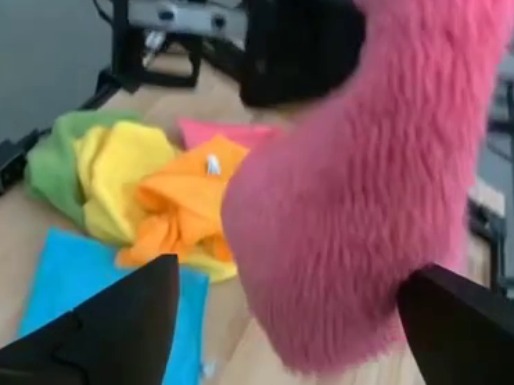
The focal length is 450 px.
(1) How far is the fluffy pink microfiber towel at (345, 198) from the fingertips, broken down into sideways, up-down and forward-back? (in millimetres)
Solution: 11 mm to the right, 18 mm up and 2 mm forward, relative to the hand.
